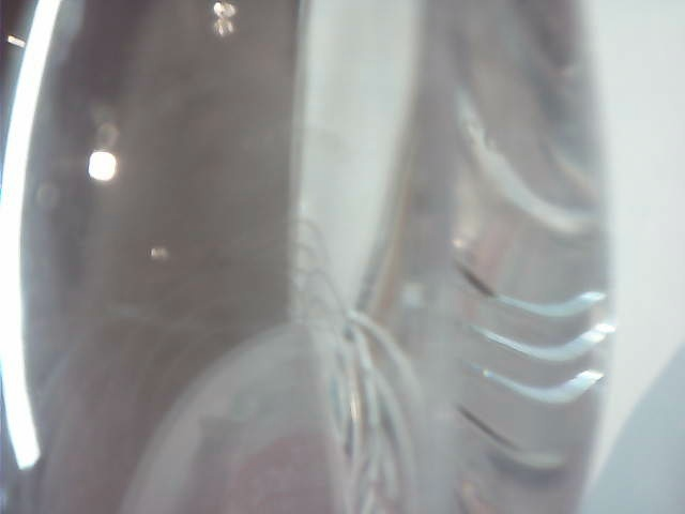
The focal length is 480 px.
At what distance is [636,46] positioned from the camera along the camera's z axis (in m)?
0.16

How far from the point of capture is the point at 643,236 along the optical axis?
159 millimetres

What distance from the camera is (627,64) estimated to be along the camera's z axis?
16.2 centimetres

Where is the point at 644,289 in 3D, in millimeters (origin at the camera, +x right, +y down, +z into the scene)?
(96, 10, 160)

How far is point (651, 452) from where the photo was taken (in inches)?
6.37

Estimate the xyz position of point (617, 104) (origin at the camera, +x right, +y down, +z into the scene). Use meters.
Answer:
(0.091, -0.053, 0.167)

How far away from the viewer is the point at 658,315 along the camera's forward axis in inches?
6.11

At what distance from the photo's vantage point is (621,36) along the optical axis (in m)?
0.16

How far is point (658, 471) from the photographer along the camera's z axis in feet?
0.52

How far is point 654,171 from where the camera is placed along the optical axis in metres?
0.15

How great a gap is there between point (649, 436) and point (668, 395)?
0.060ft

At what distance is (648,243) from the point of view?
0.16 metres

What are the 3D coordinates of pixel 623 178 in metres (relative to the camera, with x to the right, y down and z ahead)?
(0.093, -0.027, 0.166)
